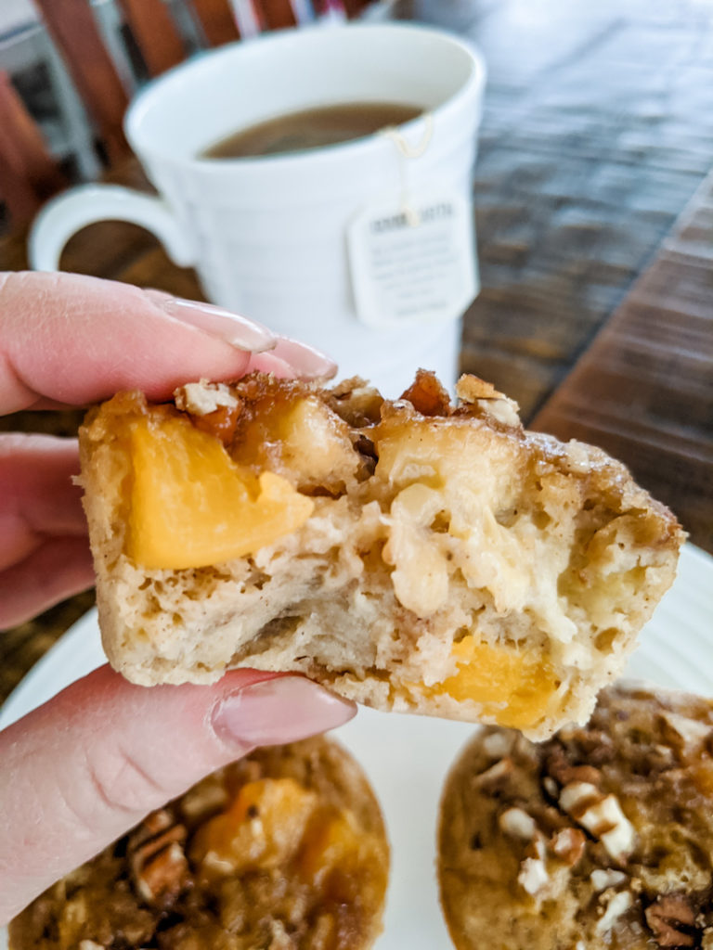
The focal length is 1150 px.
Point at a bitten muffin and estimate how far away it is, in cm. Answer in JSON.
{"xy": [369, 548], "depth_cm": 15.3}
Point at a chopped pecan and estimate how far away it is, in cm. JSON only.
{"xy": [158, 860], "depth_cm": 18.8}
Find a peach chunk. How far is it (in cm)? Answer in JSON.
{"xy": [200, 500], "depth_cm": 14.7}
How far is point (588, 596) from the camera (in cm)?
16.0
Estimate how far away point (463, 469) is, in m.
0.15
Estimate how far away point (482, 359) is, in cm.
27.2
